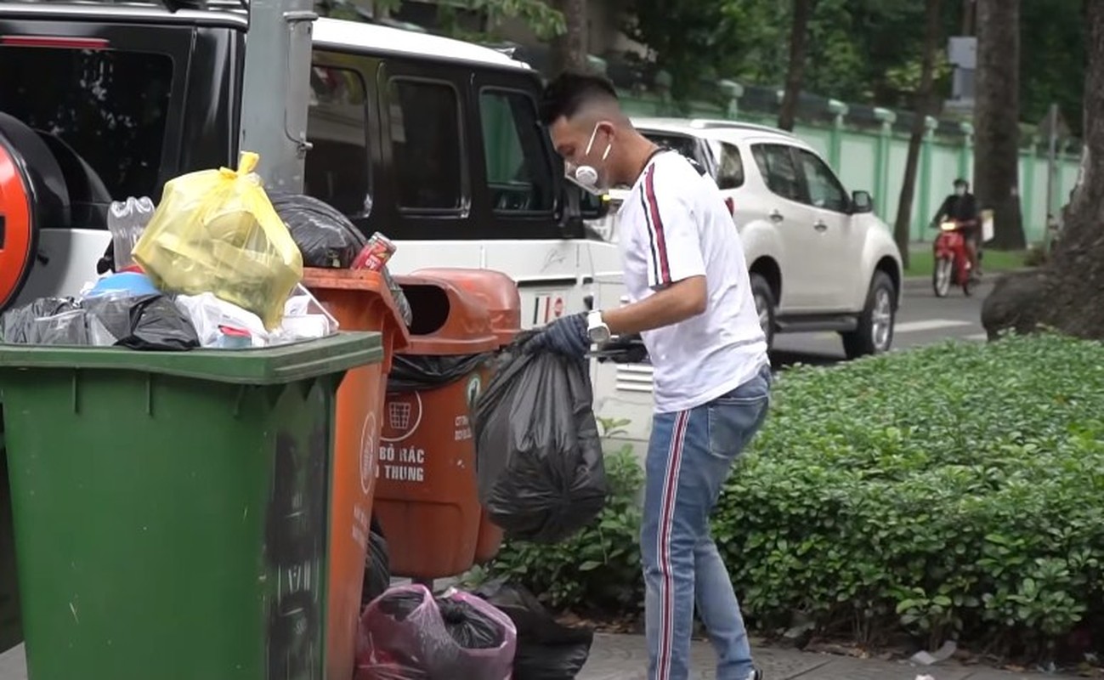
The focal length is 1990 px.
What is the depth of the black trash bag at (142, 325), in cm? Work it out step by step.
Edges: (83, 301), (200, 346)
Physical span ≈ 28.7 cm
Apparent span = √((200 − 83)² + (346 − 301)²) = 125 px
Distance from the camera = focal length × physical span / apparent span = 1990 × 28.7 / 125 = 456.9 cm
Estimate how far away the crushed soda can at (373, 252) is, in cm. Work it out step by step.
Edges: (379, 232), (353, 269)
Physical span ≈ 12.4 cm
Apparent span = √((379 − 353)² + (269 − 232)²) = 45 px
Distance from the camera = focal length × physical span / apparent span = 1990 × 12.4 / 45 = 548.4 cm
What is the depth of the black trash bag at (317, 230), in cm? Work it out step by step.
Edges: (270, 195), (350, 266)
Physical span ≈ 29.3 cm
Apparent span = √((350 − 270)² + (266 − 195)²) = 107 px
Distance from the camera = focal length × physical span / apparent span = 1990 × 29.3 / 107 = 544.9 cm
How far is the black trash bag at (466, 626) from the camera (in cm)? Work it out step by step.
Edges: (437, 599), (502, 642)
Physical span ≈ 21.7 cm
Apparent span = √((502 − 437)² + (642 − 599)²) = 78 px
Distance from the camera = focal length × physical span / apparent span = 1990 × 21.7 / 78 = 553.6 cm
